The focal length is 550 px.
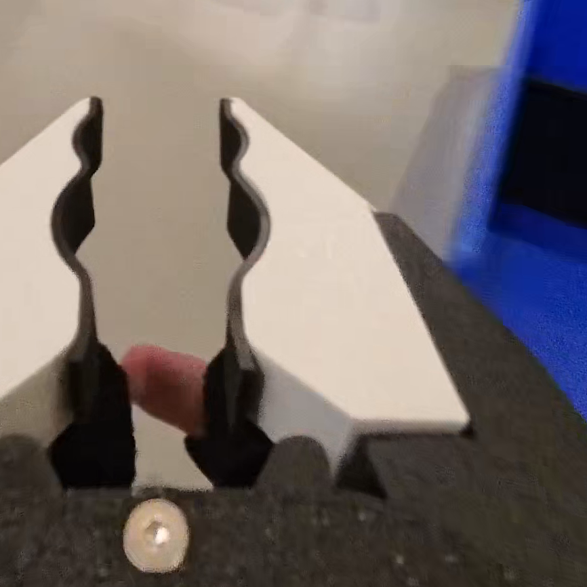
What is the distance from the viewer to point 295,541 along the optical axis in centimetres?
5.7

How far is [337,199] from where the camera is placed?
0.100 m

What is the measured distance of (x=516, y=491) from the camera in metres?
0.070

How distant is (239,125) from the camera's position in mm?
114

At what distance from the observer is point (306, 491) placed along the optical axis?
6.1cm

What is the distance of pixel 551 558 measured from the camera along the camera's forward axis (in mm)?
66

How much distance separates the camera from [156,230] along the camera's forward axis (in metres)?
0.272

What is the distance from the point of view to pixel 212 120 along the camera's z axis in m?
0.320
